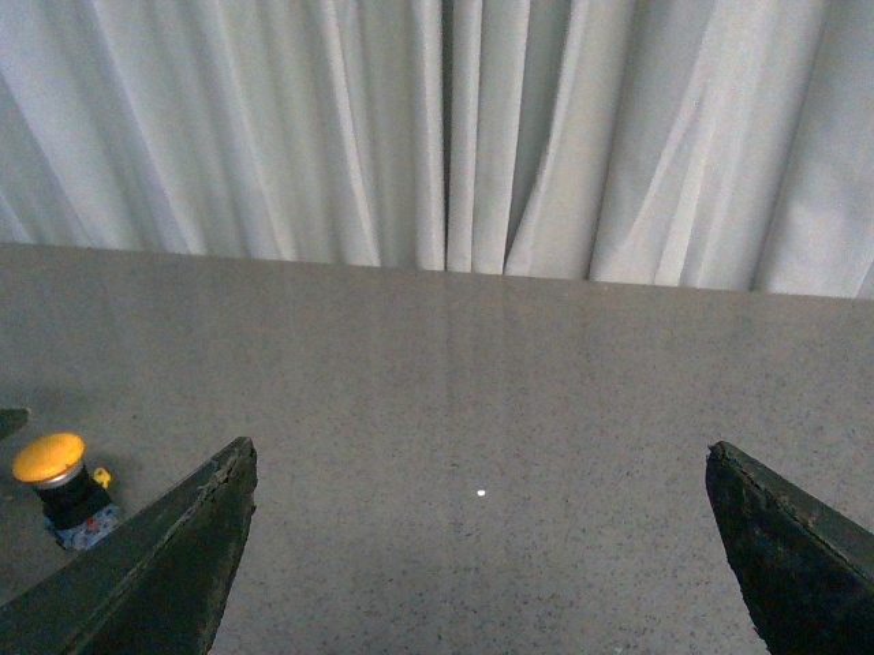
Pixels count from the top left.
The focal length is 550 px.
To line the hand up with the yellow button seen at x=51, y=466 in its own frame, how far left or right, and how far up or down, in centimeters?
Left: 24 centimeters; down: 16 centimeters.
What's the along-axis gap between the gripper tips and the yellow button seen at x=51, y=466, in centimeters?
16 centimeters.
